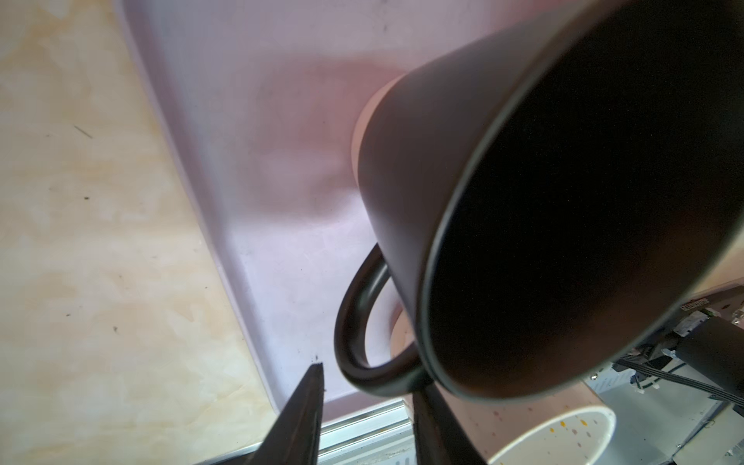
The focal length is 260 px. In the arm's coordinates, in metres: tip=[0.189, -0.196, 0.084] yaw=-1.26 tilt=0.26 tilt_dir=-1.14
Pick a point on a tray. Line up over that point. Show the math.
Tray: at (262, 76)
Spot straight below the gripper: (332, 265)
Offset right in the image: about -0.026 m
Offset up in the image: about 0.093 m
Image right, in the arm's axes = (cos(yaw), sin(yaw)) = (cos(-1.26), sin(-1.26)) = (0.306, -0.952)
Image up, in the arm's axes = (-sin(yaw), cos(yaw)) = (0.952, 0.306)
Move = offset right * image right + offset up * image up = -0.026 * (0.306, -0.952) + 0.093 * (0.952, 0.306) = (0.081, 0.053) m
Goal = tip + move = (0.189, -0.196) + (0.081, 0.053) = (0.270, -0.143) m
Distance to move = sqrt(0.081^2 + 0.053^2) = 0.097 m
Lined up before moving (within 0.02 m)? 0.097 >= 0.02, so no
